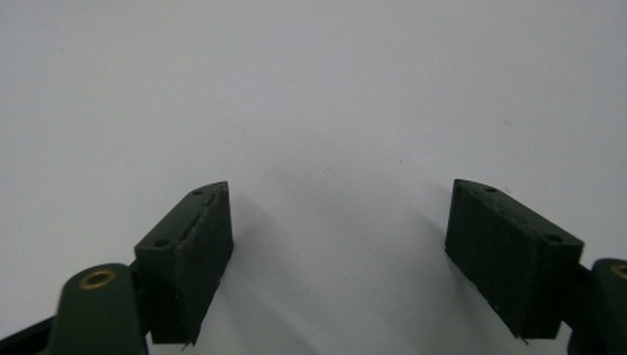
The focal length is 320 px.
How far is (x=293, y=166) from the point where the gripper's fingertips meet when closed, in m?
0.020

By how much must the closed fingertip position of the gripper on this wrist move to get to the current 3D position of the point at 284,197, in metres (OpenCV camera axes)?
(-0.019, 0.001, 0.001)

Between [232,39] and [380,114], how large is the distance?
0.264ft

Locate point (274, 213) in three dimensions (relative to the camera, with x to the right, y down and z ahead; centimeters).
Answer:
(-1.3, 1.3, 11.0)

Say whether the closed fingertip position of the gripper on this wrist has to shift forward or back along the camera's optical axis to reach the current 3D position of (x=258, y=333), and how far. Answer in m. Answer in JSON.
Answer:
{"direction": "back", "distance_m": 0.019}

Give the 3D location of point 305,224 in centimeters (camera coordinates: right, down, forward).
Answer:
(-0.3, 1.6, 10.9)

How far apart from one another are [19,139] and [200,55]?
3.06 inches

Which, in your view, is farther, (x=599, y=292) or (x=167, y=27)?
(x=167, y=27)

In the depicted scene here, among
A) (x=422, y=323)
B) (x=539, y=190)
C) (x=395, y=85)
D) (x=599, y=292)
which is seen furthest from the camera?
(x=395, y=85)

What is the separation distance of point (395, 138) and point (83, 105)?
128 millimetres

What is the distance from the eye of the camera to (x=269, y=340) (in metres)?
0.092

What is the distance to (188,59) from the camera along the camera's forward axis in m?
0.146

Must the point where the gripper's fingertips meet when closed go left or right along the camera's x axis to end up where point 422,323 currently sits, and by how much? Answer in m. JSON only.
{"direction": "right", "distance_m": 0.024}

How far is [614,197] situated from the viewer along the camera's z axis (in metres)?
0.115

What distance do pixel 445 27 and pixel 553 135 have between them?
0.239 ft

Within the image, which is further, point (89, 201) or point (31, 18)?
point (31, 18)

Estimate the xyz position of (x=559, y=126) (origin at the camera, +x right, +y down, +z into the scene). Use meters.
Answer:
(0.101, -0.021, 0.130)

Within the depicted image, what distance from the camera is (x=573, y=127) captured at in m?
0.130

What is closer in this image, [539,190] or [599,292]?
[599,292]

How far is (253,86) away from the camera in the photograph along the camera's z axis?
138 millimetres

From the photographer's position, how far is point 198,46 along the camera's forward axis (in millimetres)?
150

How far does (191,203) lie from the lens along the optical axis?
7.7 cm

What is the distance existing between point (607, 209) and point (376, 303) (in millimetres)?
90

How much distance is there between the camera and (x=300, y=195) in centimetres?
11.3

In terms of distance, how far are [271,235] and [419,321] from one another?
0.052 meters

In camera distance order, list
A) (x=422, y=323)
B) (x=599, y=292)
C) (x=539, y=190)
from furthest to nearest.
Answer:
(x=539, y=190), (x=422, y=323), (x=599, y=292)

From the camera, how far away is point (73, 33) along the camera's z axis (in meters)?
0.154
